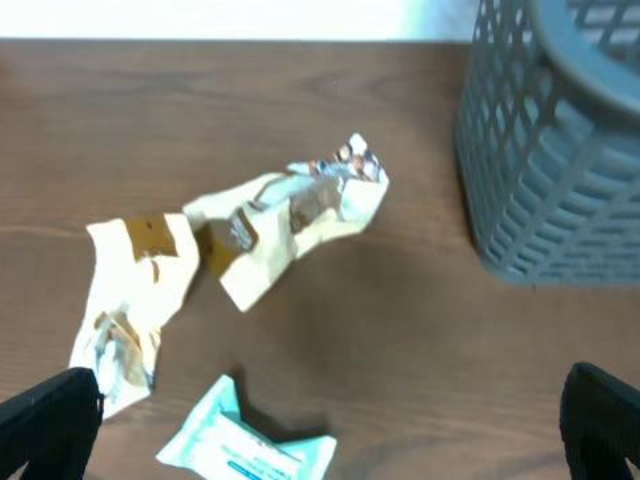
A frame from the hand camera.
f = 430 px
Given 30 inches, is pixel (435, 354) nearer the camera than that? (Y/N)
Y
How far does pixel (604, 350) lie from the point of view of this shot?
The depth is 410 millimeters.
